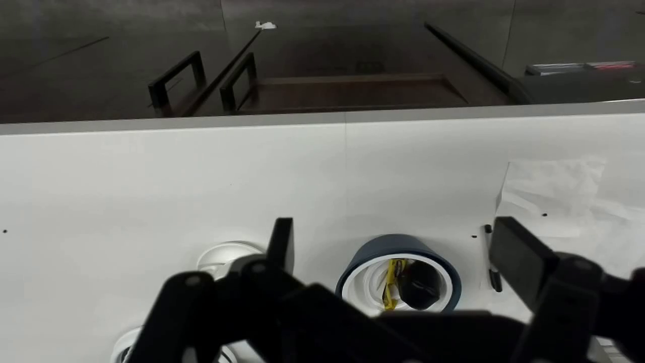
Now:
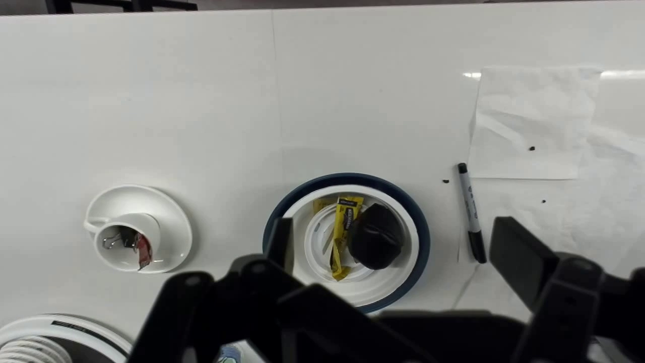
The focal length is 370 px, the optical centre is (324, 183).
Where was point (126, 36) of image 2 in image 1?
[230, 143]
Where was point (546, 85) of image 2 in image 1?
[560, 173]
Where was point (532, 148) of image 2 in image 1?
[544, 214]
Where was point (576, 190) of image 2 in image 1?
[578, 243]
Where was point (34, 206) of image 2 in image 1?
[153, 254]
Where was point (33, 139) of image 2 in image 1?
[155, 211]
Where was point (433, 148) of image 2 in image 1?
[466, 215]
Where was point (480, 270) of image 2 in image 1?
[497, 296]
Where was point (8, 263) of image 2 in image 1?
[132, 291]
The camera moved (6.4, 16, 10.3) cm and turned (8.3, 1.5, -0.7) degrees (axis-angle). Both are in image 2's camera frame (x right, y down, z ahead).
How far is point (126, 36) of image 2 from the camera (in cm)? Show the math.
Match in image 1: (230, 143)
Lens distortion: small
With the camera's turn undone = (230, 143) rotated by (-8.3, -1.5, 0.7) degrees = (220, 195)
Disparity in y = 195 - 36 = 159 px
Pixels from centre = 195 - 183 = 12 px
Depth = (focal length * move down - pixels from centre * move ahead) / disparity = (370 * 16 - 12 * 10.3) / 159 = (5920 - 123.6) / 159 = 5796.4 / 159 = 36.5 cm
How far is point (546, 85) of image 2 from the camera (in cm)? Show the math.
Match in image 1: (560, 173)
Lens distortion: small
With the camera's turn undone = (560, 173) rotated by (-8.3, -1.5, 0.7) degrees = (548, 229)
Disparity in y = 229 - 85 = 144 px
Pixels from centre = 229 - 183 = 46 px
Depth = (focal length * move down - pixels from centre * move ahead) / disparity = (370 * 16 - 46 * 10.3) / 144 = (5920 - 473.8) / 144 = 5446.2 / 144 = 37.8 cm
